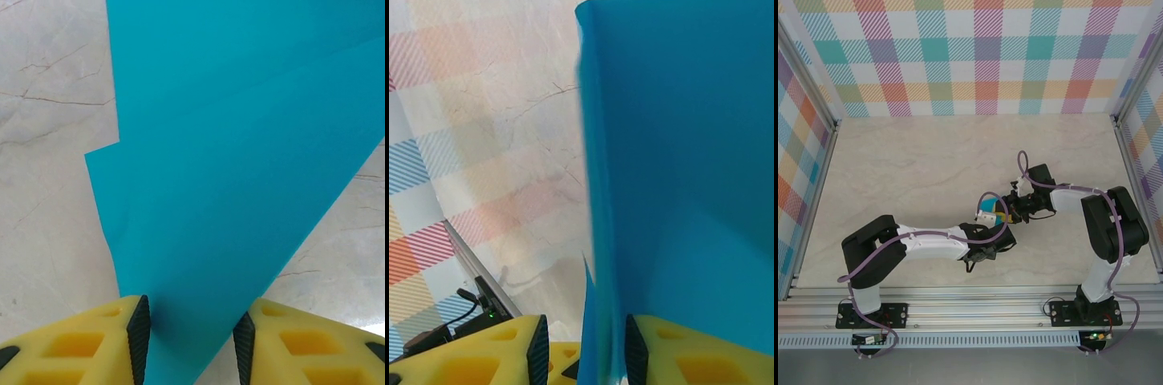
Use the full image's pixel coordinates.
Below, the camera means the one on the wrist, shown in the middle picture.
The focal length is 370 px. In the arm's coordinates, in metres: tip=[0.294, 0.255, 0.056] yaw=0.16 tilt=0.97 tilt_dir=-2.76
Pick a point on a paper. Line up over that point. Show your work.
Paper: at (736, 154)
Spot straight below the gripper: (710, 254)
Error right in the picture ≈ 0.002 m
Error up in the picture ≈ 0.037 m
Picture right, in the arm's axes = (cos(yaw), sin(yaw)) = (cos(0.16), sin(0.16)) = (0.987, 0.159)
Picture up, in the arm's axes = (-sin(yaw), cos(yaw)) = (-0.159, 0.987)
Move = error right × picture right + error up × picture up = 0.002 × (0.987, 0.159) + 0.037 × (-0.159, 0.987) = (-0.004, 0.037) m
New position = tip + move = (0.294, 0.255) + (-0.004, 0.037) = (0.290, 0.292) m
Length of the move = √((-0.004)² + 0.037²) = 0.037 m
Already lined up (within 0.02 m)? 0.037 ≥ 0.02, so no
